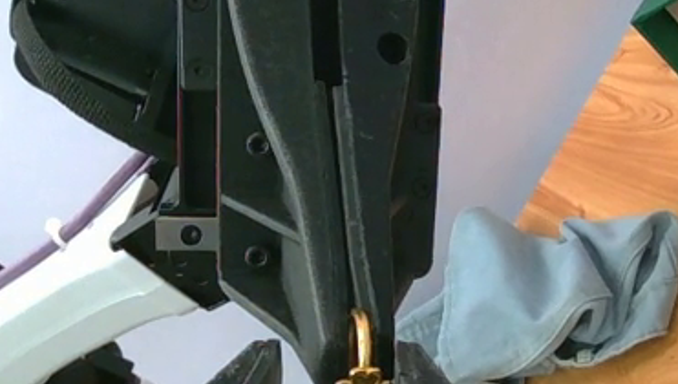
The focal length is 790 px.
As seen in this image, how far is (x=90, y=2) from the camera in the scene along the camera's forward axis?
0.886 feet

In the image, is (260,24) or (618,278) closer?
(260,24)

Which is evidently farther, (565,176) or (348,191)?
(565,176)

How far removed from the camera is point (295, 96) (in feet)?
0.588

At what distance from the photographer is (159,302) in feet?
1.227

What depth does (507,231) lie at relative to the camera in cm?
74.9

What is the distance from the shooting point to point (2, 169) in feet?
2.596

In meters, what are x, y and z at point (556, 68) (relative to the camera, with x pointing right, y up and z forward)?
(0.244, 0.137, 0.886)

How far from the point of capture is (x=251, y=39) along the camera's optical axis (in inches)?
7.32

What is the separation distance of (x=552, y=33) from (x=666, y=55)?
19.16 inches

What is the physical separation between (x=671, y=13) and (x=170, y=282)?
0.278 metres

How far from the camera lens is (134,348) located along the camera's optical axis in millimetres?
857

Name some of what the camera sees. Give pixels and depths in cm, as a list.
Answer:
- clover charm (360, 377): 13.8 cm

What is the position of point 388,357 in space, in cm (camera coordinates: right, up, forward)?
(0.9, -3.1, 14.3)

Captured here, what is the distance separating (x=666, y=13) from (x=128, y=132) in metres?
0.272

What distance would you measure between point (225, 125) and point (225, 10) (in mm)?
29

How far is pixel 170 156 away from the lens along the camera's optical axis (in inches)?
12.41

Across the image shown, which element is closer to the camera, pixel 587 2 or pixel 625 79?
pixel 625 79
